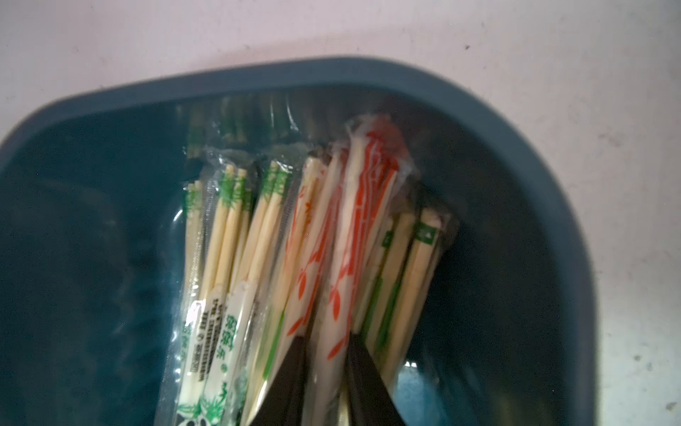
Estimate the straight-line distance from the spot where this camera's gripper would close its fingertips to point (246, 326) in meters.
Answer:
0.04

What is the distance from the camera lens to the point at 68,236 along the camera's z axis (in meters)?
0.10

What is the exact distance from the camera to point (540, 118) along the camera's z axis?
98mm

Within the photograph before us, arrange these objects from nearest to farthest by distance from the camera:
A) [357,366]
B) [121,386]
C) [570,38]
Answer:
[357,366]
[570,38]
[121,386]

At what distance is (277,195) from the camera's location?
97 mm

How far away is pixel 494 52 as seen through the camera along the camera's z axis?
0.10 meters

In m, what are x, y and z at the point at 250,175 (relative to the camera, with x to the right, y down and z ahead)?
(-0.034, -0.015, 0.101)

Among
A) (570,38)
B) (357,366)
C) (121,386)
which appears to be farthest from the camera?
(121,386)

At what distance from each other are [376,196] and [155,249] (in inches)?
4.69

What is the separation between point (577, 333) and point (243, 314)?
0.334 feet

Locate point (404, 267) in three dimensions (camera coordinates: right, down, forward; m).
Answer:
(0.028, 0.020, 0.091)

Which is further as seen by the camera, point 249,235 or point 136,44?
point 136,44

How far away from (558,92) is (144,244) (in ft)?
0.66

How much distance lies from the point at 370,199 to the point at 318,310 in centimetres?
4.3

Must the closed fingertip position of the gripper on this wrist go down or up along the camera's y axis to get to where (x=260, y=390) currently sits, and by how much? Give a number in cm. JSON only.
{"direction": "down", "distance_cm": 1.9}

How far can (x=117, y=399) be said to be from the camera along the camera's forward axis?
0.379 feet

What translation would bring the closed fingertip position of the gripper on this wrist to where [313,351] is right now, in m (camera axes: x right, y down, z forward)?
(-0.007, -0.004, -0.010)

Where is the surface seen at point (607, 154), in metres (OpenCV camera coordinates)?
(0.110, -0.021, 0.095)

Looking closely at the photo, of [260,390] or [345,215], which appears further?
[260,390]

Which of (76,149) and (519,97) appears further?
(519,97)

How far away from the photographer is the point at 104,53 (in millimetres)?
137

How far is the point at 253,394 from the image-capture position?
0.334 ft

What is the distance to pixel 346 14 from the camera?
0.11 meters

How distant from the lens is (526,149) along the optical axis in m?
0.04

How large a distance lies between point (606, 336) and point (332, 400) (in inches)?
4.49

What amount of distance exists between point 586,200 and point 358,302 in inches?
3.97

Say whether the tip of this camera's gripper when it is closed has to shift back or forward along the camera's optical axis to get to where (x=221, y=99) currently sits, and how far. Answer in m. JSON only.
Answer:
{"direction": "back", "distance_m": 0.032}
